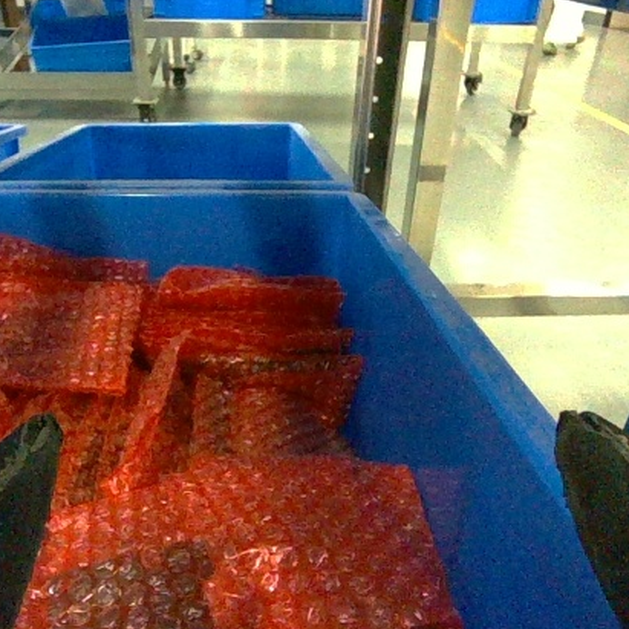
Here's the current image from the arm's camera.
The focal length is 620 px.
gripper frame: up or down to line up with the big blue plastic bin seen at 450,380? down
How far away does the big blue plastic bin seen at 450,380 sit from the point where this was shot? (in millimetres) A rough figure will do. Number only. 251
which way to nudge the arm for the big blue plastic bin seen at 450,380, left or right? right
